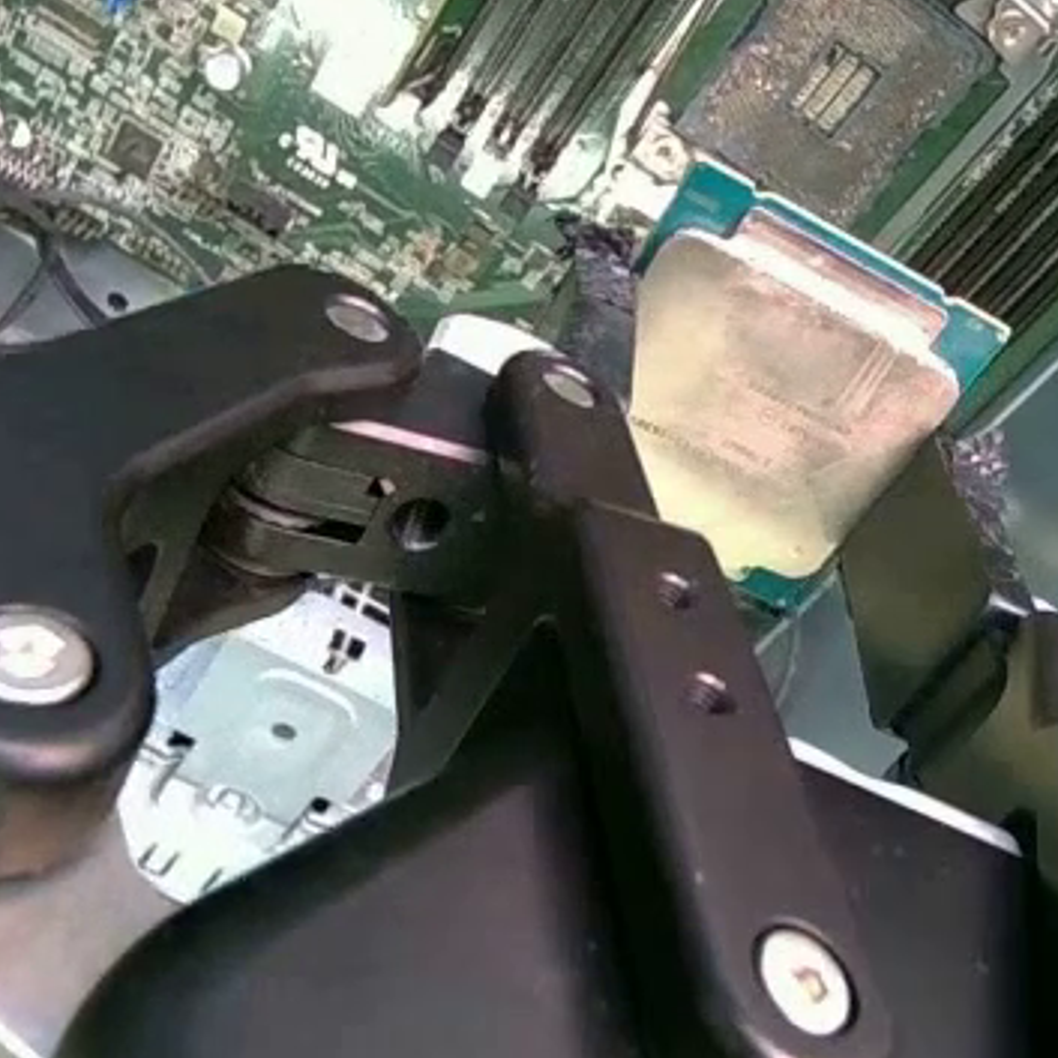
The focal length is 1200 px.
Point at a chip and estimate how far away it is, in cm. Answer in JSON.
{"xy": [852, 61], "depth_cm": 27.5}
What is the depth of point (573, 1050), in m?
0.060
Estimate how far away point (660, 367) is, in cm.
14.5
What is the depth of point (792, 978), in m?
0.061
